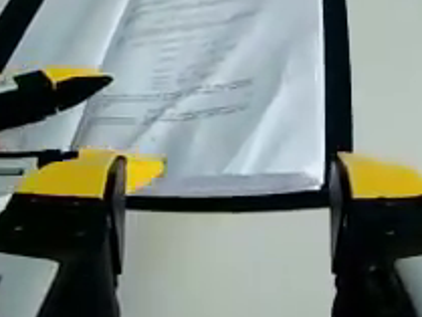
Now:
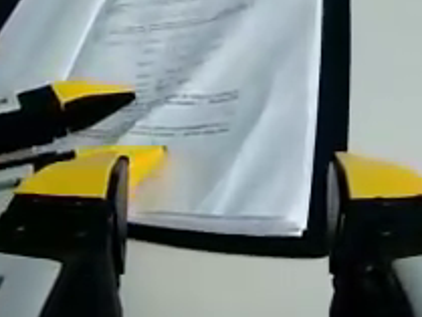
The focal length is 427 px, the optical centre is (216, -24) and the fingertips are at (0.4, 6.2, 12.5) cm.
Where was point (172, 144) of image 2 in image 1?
[195, 125]
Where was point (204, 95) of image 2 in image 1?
[224, 84]
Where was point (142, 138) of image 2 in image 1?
[166, 125]
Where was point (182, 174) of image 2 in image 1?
[205, 146]
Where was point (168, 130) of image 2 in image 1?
[191, 114]
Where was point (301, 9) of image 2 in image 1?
[304, 10]
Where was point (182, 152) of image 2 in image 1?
[205, 129]
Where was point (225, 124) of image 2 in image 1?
[244, 103]
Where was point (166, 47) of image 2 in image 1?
[185, 45]
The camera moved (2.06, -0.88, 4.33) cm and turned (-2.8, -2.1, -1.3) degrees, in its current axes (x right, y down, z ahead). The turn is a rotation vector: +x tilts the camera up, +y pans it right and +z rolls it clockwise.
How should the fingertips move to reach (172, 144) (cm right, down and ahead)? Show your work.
In image 1: (195, 125)
Lens distortion: significant, but it mostly cancels in the depth
With the camera's turn undone = (195, 125) rotated by (2.8, 2.1, 1.3) degrees = (208, 101)
Shift in y = 101 - 144 = -43 px
Pixels from centre = 101 - (-24) = 125 px
Depth = (focal length * move down - pixels from centre * move ahead) / shift = (427 * (-0.88) - 125 * 4.33) / (-43) = (-375.76 - 541.25) / (-43) = -917.01 / (-43) = 21.3 cm
Right of the camera: about -2.3 cm
Down from the camera: about 8.9 cm
Offset = (right, down, depth) - fingertips = (-2.3, 8.9, 21.3) - (0.4, 6.2, 12.5) = (-2.7, 2.7, 8.8) cm
Would closing now pinch that exact spot? no
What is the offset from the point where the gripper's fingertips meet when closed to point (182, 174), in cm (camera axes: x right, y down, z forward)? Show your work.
In image 1: (205, 146)
Lens distortion: too large to triangulate
Depth: about 18.9 cm
Right of the camera: about -1.6 cm
Down from the camera: about 9.5 cm
Offset = (right, down, depth) - fingertips = (-1.6, 9.5, 18.9) - (0.4, 6.2, 12.5) = (-2.0, 3.3, 6.4) cm
Would closing now pinch that exact spot? no
